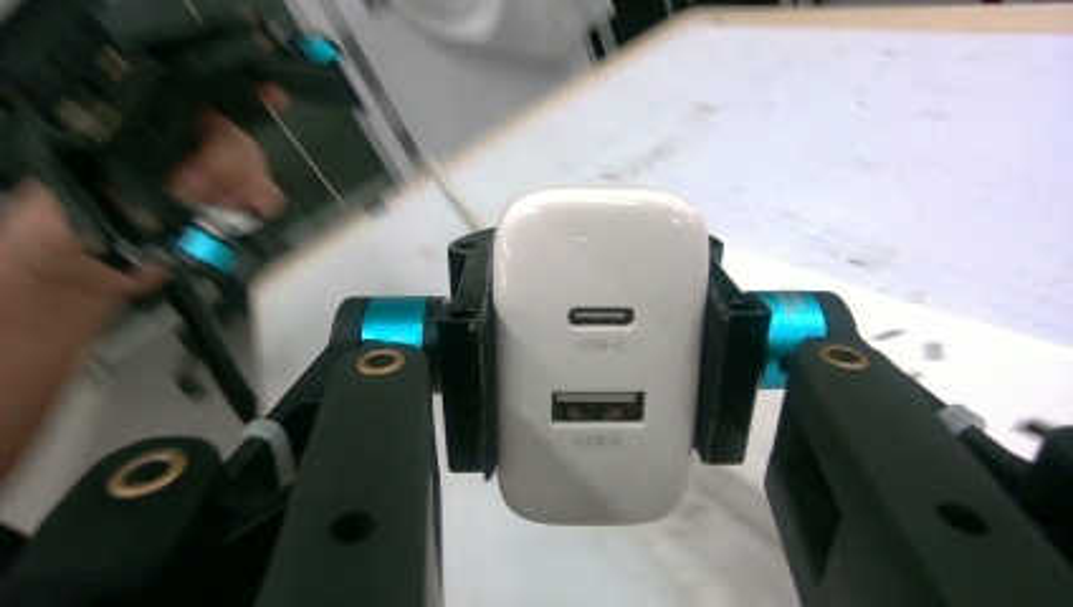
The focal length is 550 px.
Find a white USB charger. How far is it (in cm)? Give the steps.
Location: (601, 352)
Endpoints: (499, 357), (699, 357)
Size in the image = 699 - 499 = 200 px
Real size: about 3.4 cm
Depth = focal length * real size / size in the image = 550 * 3.4 / 200 = 9.3 cm
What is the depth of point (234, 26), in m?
0.238
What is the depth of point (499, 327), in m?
0.091
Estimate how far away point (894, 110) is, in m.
0.312
